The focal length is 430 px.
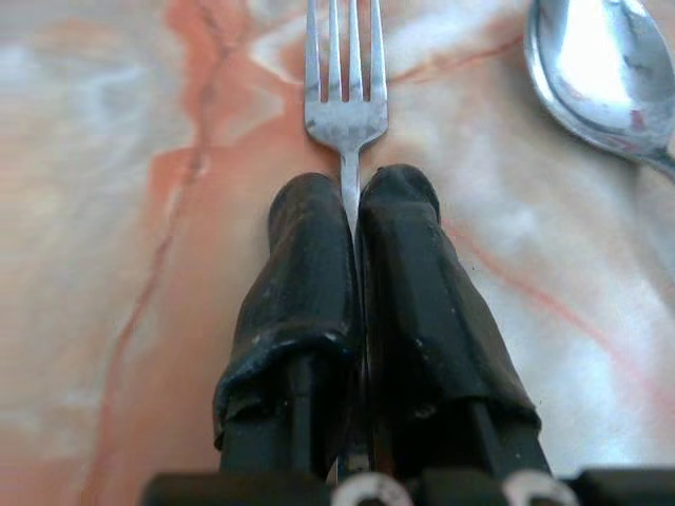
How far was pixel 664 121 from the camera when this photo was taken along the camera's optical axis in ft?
0.339

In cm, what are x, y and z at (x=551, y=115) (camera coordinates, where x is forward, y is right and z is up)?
(11.6, 6.0, 3.6)

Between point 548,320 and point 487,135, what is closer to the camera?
point 548,320

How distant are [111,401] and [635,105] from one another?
0.454ft

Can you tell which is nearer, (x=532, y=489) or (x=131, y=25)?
(x=532, y=489)

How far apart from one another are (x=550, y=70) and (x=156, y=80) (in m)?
0.113

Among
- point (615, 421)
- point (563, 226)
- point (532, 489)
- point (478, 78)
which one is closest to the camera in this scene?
point (532, 489)

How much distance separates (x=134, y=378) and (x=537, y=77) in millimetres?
123

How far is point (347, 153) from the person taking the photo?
0.371 ft

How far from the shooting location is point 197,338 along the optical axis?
0.088 metres

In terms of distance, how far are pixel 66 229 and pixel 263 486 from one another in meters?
0.086

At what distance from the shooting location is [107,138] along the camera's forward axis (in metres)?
0.116

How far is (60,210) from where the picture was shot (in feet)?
0.343

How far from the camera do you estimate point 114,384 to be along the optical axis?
0.083m

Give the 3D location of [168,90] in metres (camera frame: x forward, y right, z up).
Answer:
(0.126, -0.051, 0.046)

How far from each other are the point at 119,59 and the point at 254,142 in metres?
0.060

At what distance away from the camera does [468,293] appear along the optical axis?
0.080 metres

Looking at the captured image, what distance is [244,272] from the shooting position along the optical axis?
0.095 metres

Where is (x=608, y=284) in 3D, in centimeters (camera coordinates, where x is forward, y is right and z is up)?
(9.2, 6.0, -0.9)

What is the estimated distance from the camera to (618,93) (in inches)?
4.18

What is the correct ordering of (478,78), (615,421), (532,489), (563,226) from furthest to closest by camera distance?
1. (478,78)
2. (563,226)
3. (615,421)
4. (532,489)

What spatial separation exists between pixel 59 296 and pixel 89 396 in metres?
0.025
